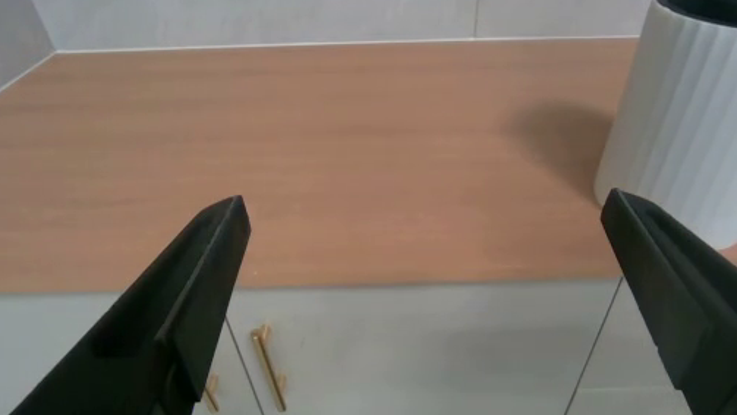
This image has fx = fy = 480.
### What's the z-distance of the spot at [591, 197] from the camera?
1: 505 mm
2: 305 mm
1: 505 mm

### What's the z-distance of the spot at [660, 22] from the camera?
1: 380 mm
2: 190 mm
1: 380 mm

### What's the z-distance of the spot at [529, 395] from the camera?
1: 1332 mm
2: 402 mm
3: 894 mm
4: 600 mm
4: 600 mm

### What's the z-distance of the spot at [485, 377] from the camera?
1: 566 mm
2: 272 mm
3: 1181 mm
1: 566 mm

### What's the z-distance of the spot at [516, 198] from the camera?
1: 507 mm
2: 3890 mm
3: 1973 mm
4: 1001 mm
1: 507 mm

